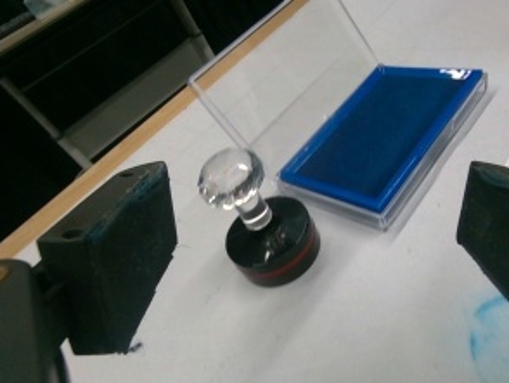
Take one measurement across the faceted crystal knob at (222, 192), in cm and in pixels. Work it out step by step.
Actual span ≈ 2.7 cm
Edge pixels: (203, 196), (258, 186)
Apparent span = √((258 - 203)² + (196 - 186)²) = 56 px
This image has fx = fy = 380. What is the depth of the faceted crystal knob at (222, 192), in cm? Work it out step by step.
Distance from the camera = focal length × actual span / apparent span = 380 × 2.7 / 56 = 18.3 cm
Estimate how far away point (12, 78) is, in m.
1.315
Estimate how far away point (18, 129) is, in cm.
137.2
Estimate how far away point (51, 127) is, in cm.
142.9
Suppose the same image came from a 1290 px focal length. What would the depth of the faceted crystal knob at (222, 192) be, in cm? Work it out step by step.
Distance from the camera = focal length × actual span / apparent span = 1290 × 2.7 / 56 = 62.2 cm
